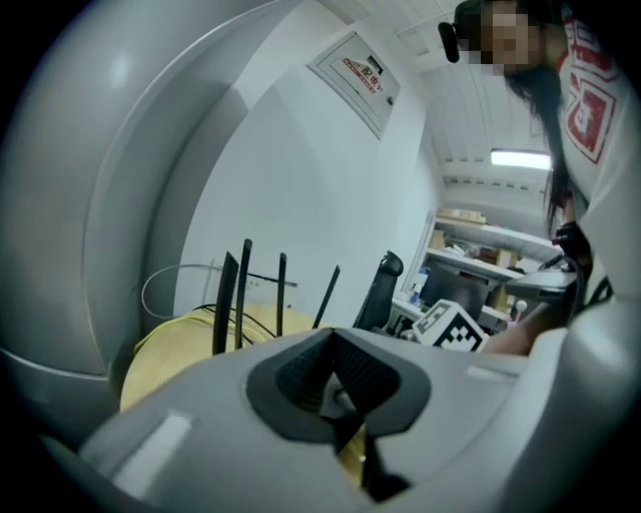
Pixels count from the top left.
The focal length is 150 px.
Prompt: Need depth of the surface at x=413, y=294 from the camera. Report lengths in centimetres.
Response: 142.0 centimeters

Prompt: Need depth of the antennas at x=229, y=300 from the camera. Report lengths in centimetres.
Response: 11.1 centimeters

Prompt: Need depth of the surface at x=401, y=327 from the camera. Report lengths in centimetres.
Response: 126.6 centimeters

